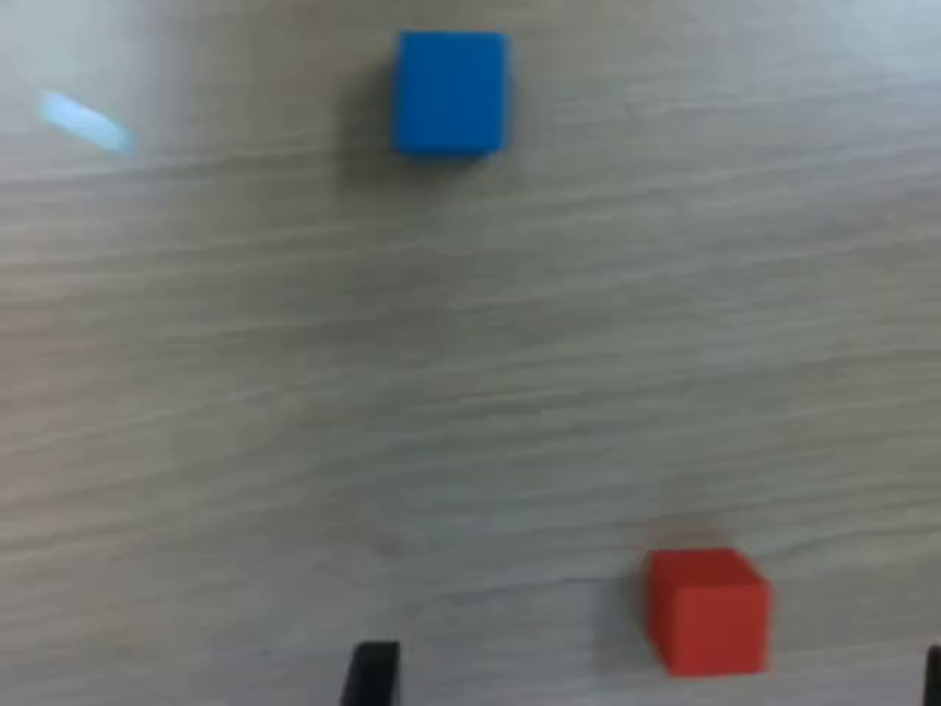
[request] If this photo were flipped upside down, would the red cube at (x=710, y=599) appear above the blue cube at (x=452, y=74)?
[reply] Yes.
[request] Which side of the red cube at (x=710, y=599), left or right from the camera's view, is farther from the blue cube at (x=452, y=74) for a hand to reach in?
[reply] Right.
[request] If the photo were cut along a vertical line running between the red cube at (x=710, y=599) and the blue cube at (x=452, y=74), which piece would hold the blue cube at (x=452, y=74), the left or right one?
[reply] Left.
